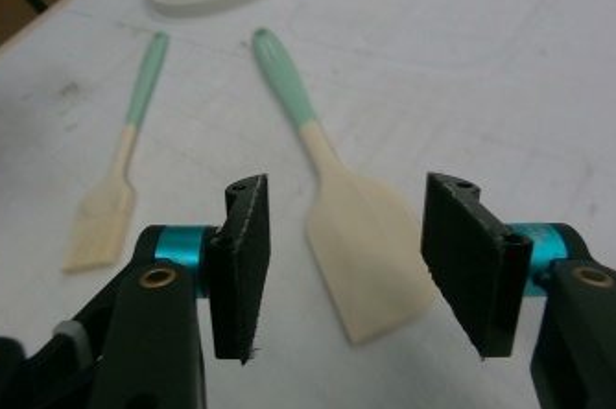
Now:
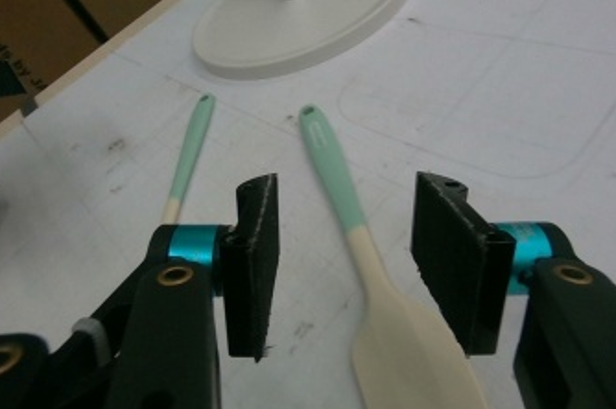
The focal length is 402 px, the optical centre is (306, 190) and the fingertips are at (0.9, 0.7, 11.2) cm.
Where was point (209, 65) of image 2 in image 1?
[161, 6]
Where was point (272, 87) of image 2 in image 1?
[224, 19]
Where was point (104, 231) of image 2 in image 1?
[60, 165]
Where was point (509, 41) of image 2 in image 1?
out of view
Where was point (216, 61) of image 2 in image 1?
[169, 1]
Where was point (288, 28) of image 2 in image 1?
out of view
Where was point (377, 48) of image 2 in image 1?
out of view
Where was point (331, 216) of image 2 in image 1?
[284, 119]
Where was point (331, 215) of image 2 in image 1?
[285, 118]
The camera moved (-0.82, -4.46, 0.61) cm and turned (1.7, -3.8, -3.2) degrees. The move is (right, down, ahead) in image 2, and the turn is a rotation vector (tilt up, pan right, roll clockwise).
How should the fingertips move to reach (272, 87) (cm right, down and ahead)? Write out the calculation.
Match in image 1: (224, 19)
Lens distortion: small
Corrected for the turn = (224, 19) rotated by (-1.7, 3.8, 3.2) degrees = (261, 31)
Parallax in y = 31 − 87 = -56 px
Pixels from centre = 31 − 190 = -159 px
Depth = (focal length × move down − pixels from centre × move ahead) ÷ parallax = (402 × (-4.46) − (-159) × 0.61) ÷ (-56) = (-1792.92 − (-96.99)) ÷ (-56) = -1695.93 ÷ (-56) = 30.3 cm
Right of the camera = (x − centre x) × depth ÷ focal length = (272 − 306) × 30.3 ÷ 402 = -2.6 cm
Down from the camera = (y − centre y) × depth ÷ focal length = (87 − 190) × 30.3 ÷ 402 = -7.8 cm
From the fingertips = (right, down, depth) − fingertips = (-2.6, -7.8, 30.3) − (0.9, 0.7, 11.2) = (-3.5, -8.5, 19.1) cm
Would the fingertips close on that exact spot? no
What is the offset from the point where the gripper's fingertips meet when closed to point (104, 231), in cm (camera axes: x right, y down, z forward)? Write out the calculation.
Match in image 1: (60, 165)
Lens distortion: small
Corrected for the turn = (60, 165) rotated by (-1.7, 3.8, 3.2) degrees = (97, 165)
Parallax in y = 165 − 231 = -66 px
Pixels from centre = 165 − 190 = -25 px
Depth = (focal length × move down − pixels from centre × move ahead) ÷ parallax = (402 × (-4.46) − (-25) × 0.61) ÷ (-66) = (-1792.92 − (-15.25)) ÷ (-66) = -1777.67 ÷ (-66) = 26.9 cm
Right of the camera = (x − centre x) × depth ÷ focal length = (104 − 306) × 26.9 ÷ 402 = -13.5 cm
Down from the camera = (y − centre y) × depth ÷ focal length = (231 − 190) × 26.9 ÷ 402 = 2.7 cm
From the fingertips = (right, down, depth) − fingertips = (-13.5, 2.7, 26.9) − (0.9, 0.7, 11.2) = (-14.4, 2.0, 15.7) cm
Would the fingertips close on that exact spot? no
